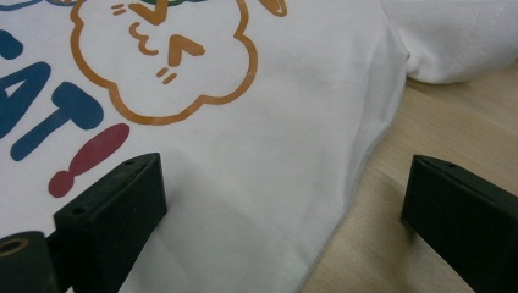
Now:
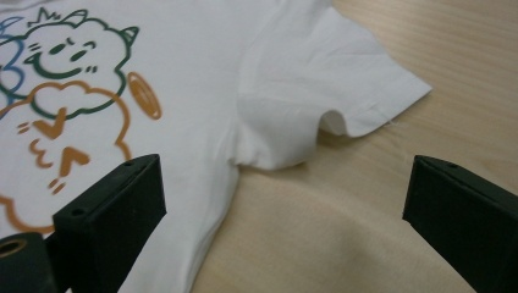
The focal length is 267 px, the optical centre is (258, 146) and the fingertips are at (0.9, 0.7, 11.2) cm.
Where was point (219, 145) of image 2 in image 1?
[373, 47]
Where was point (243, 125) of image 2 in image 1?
[399, 29]
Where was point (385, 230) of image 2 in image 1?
out of view
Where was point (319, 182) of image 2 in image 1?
[491, 106]
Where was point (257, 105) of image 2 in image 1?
[423, 5]
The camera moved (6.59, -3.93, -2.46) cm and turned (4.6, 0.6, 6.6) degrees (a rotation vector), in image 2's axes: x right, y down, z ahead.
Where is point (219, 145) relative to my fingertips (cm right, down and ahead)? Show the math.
Match in image 1: (373, 47)
Lens distortion: small
Corrected for the turn = (373, 47) rotated by (-4.6, -0.6, -6.6) degrees = (356, 59)
Shift in x = 356 - 219 = 137 px
Pixels from centre = 356 - 258 = 98 px
Depth = (focal length × move right - pixels from centre × move ahead) / shift = (267 × 6.59 - 98 × (-2.46)) / 137 = (1759.53 - (-241.08)) / 137 = 2000.61 / 137 = 14.6 cm
Right of the camera = (x - centre x) × depth / focal length = (219 - 258) × 14.6 / 267 = -2.1 cm
Down from the camera = (y - centre y) × depth / focal length = (145 - 146) × 14.6 / 267 = -0.1 cm
Offset = (right, down, depth) - fingertips = (-2.1, -0.1, 14.6) - (0.9, 0.7, 11.2) = (-3.0, -0.8, 3.4) cm
Would closing now pinch that exact spot? no
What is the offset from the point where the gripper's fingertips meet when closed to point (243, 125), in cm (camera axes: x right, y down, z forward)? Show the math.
Match in image 1: (399, 29)
Lens distortion: small
Corrected for the turn = (399, 29) rotated by (-4.6, -0.6, -6.6) degrees = (378, 40)
Shift in x = 378 - 243 = 135 px
Pixels from centre = 378 - 258 = 120 px
Depth = (focal length × move right - pixels from centre × move ahead) / shift = (267 × 6.59 - 120 × (-2.46)) / 135 = (1759.53 - (-295.2)) / 135 = 2054.73 / 135 = 15.2 cm
Right of the camera = (x - centre x) × depth / focal length = (243 - 258) × 15.2 / 267 = -0.9 cm
Down from the camera = (y - centre y) × depth / focal length = (125 - 146) × 15.2 / 267 = -1.2 cm
Offset = (right, down, depth) - fingertips = (-0.9, -1.2, 15.2) - (0.9, 0.7, 11.2) = (-1.8, -1.9, 4.0) cm
Would closing now pinch that exact spot? no
